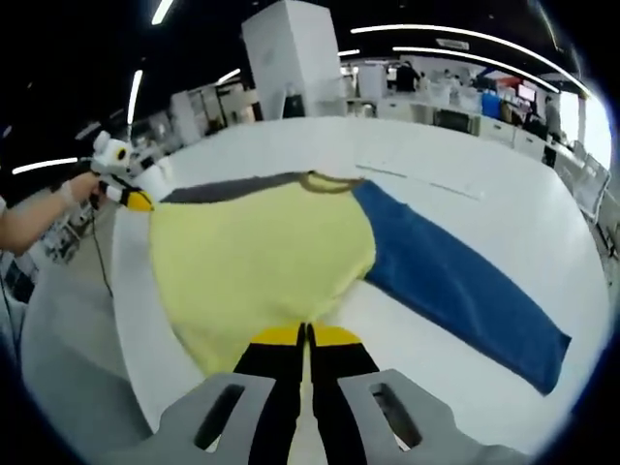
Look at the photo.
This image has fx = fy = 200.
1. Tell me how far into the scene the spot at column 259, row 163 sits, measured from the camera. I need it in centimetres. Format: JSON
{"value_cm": 57.6}
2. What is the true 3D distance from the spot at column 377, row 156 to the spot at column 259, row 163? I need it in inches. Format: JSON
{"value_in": 13.2}
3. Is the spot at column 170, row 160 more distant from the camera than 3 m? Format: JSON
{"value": false}
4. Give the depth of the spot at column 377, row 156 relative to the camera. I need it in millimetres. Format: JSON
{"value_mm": 475}
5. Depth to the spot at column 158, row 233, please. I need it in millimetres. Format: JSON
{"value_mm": 273}
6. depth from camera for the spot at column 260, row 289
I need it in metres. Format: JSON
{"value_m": 0.224}
